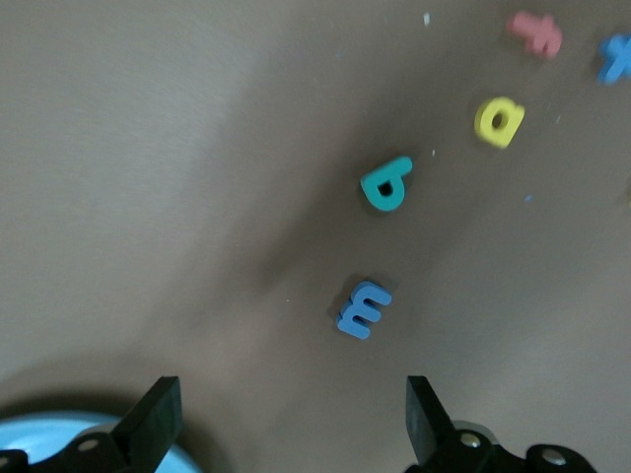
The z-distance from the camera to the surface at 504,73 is 22.3 centimetres.
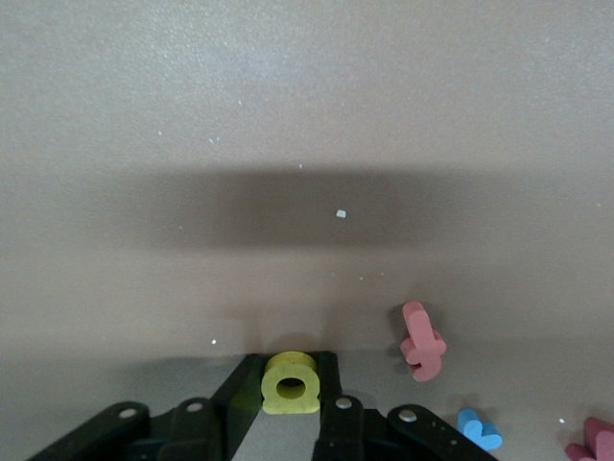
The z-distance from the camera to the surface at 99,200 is 13.1 centimetres.
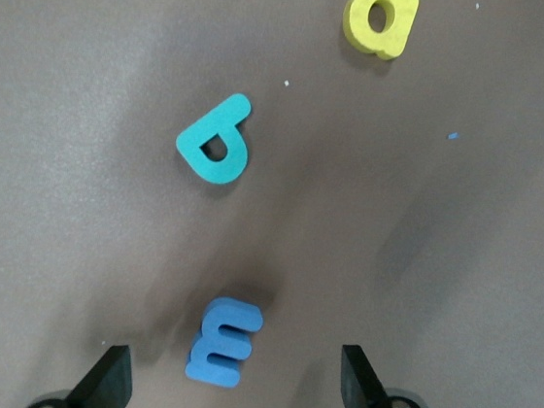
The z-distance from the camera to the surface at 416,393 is 18.2 centimetres.
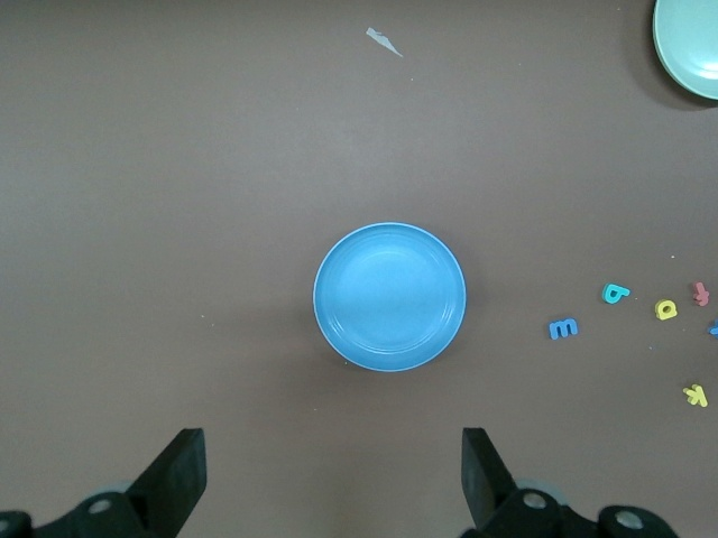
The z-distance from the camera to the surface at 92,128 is 55.7 centimetres.
